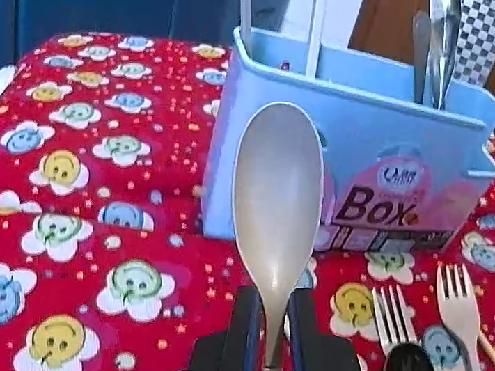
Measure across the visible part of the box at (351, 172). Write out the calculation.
Real size ≈ 12.6 cm
Opposite edges: (335, 249), (376, 56)
Size in pixels = √((376 − 335)² + (249 − 56)²) = 197 px
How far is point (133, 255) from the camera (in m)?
0.224
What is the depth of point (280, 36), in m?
0.241
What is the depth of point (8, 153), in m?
0.255
